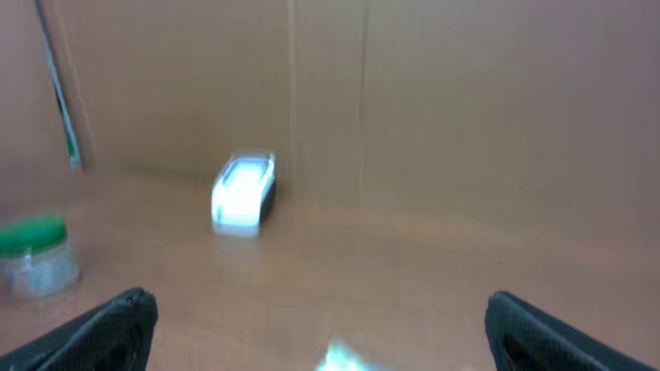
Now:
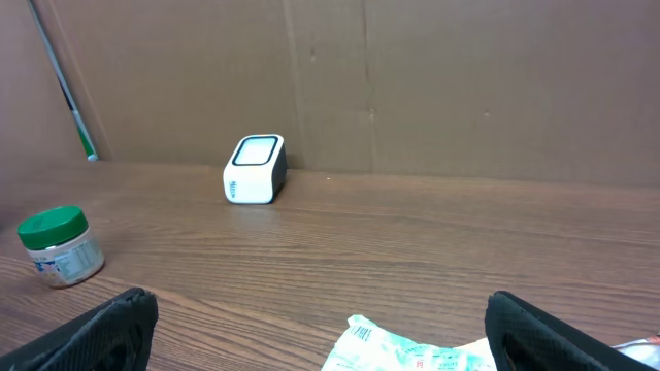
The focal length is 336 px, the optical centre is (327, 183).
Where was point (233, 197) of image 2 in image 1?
[219, 222]
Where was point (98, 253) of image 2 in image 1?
[74, 267]
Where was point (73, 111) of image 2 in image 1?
[63, 117]
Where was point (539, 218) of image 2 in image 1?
[514, 271]
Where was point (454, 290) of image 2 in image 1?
[430, 336]
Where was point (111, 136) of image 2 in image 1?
[99, 145]
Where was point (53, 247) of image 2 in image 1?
[28, 257]
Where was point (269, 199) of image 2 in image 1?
[255, 227]
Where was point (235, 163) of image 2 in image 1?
[225, 185]
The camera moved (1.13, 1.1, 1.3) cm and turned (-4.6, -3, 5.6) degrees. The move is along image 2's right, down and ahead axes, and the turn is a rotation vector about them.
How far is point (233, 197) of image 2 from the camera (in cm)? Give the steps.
Match in image 1: (219, 222)
Lens distortion: small
With the camera's turn undone = (219, 222) rotated by (4.6, 3, -5.6) degrees = (242, 204)
Shift in x = 242 − 233 = 9 px, too small to triangulate
Depth ≈ 58.2 cm
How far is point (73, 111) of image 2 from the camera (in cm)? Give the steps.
Match in image 1: (63, 117)
Lens distortion: small
With the camera's turn undone = (63, 117) rotated by (4.6, 3, -5.6) degrees = (80, 117)
Shift in x = 80 − 73 = 7 px, too small to triangulate
Depth ≈ 91.8 cm
